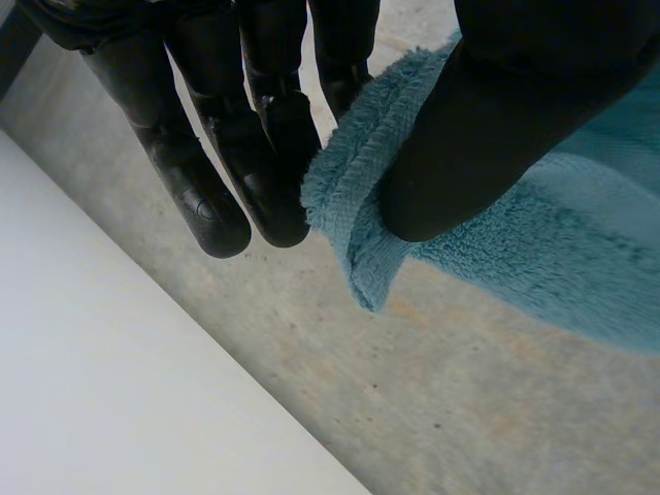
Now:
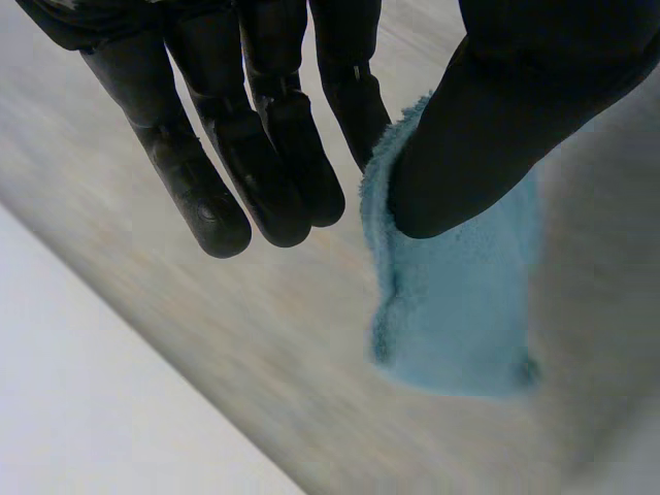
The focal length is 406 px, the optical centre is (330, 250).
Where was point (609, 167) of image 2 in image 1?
out of view
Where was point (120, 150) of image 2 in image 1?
[297, 264]
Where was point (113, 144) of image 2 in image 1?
[291, 260]
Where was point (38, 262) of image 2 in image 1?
[232, 378]
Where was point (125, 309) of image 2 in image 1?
[315, 426]
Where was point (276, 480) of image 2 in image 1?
out of view
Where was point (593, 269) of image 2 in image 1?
out of view
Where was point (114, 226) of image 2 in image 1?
[298, 340]
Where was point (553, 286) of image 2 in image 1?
out of view
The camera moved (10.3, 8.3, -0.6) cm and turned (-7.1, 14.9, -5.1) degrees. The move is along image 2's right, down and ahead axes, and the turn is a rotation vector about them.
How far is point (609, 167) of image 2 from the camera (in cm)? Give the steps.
Match in image 1: out of view, so can't triangulate
Depth ≈ 51.9 cm
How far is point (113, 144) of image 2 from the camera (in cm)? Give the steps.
Match in image 1: (291, 260)
Lens distortion: small
Without the rotation = (291, 260) rotated by (7.1, -14.9, 5.1) degrees = (180, 200)
Shift in x = 180 − 113 = 67 px
Pixels from centre = 180 − 330 = -150 px
Depth = (focal length × move right − pixels from centre × move ahead) / shift = (406 × 10.3 − (-150) × (-0.6)) / 67 = (4181.8 − 90) / 67 = 4091.8 / 67 = 61.1 cm
